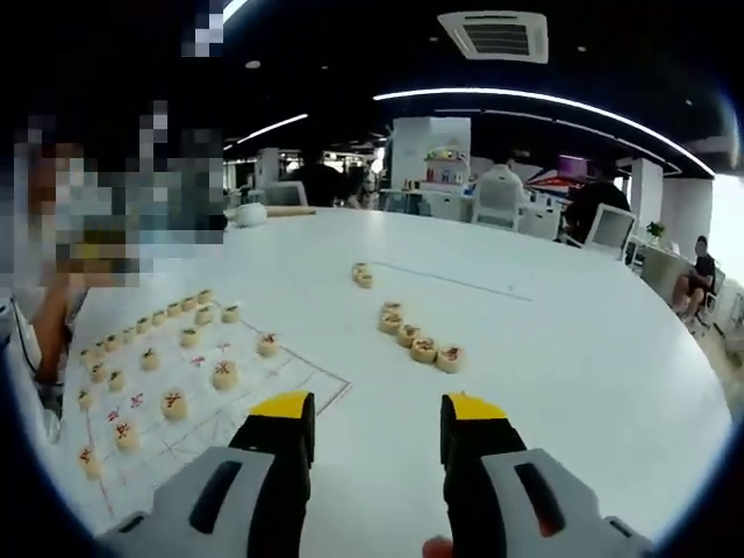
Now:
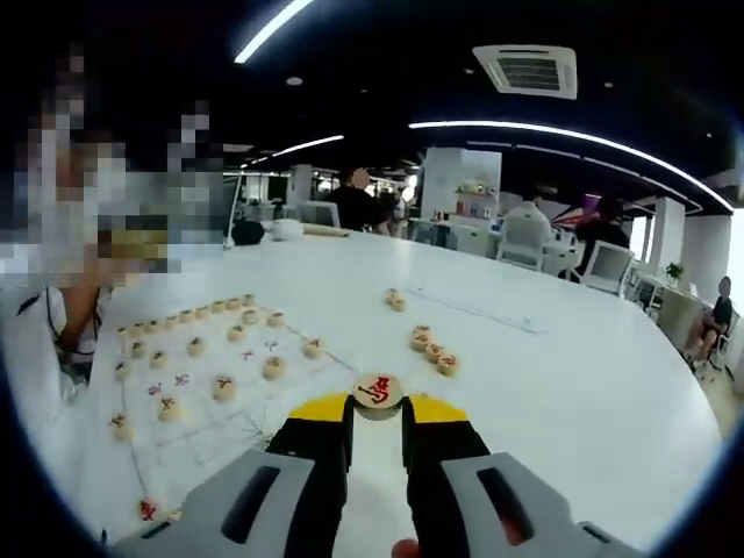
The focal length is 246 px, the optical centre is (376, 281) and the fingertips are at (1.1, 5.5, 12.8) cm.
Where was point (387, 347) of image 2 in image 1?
[354, 330]
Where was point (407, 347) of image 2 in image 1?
[376, 329]
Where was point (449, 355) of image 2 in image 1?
[425, 337]
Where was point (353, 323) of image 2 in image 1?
[316, 308]
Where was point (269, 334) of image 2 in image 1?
[223, 333]
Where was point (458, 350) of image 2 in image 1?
[435, 331]
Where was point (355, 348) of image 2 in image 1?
[316, 337]
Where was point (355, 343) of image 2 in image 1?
[316, 332]
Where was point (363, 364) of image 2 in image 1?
[325, 357]
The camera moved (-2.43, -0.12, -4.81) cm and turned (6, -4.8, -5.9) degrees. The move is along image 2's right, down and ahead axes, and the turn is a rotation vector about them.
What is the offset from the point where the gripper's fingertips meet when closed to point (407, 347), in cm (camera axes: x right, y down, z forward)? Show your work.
In image 1: (376, 329)
Lens distortion: small
Without the rotation = (376, 329) rotated by (-6, 4.8, 5.9) degrees = (390, 357)
Parallax in x = 390 - 407 = -17 px
Pixels from centre = 390 - 376 = 14 px
Depth = (focal length * move right - pixels from centre * move ahead) / parallax = (246 * (-2.43) - 14 * (-4.81)) / (-17) = (-597.78 - (-67.34)) / (-17) = -530.44 / (-17) = 31.2 cm
Right of the camera ~ 4.0 cm
Down from the camera ~ 8.6 cm
Offset = (right, down, depth) - fingertips = (4.0, 8.6, 31.2) - (1.1, 5.5, 12.8) = (2.9, 3.1, 18.4) cm
Between the fingers? no
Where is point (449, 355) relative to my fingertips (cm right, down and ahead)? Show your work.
In image 1: (425, 337)
Lens distortion: too large to triangulate
Estimated depth ~ 27.3 cm
Right of the camera ~ 8.6 cm
Down from the camera ~ 8.8 cm
Offset = (right, down, depth) - fingertips = (8.6, 8.8, 27.3) - (1.1, 5.5, 12.8) = (7.5, 3.3, 14.5) cm
Between the fingers? no
